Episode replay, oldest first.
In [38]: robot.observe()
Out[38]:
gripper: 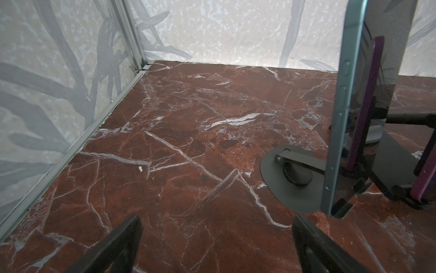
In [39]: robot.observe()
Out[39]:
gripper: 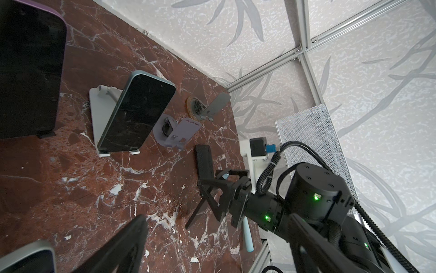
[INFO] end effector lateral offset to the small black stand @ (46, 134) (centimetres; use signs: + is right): -22.0
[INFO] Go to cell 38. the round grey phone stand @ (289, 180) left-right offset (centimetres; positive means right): 8.9
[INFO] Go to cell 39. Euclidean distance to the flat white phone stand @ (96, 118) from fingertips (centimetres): 28.1
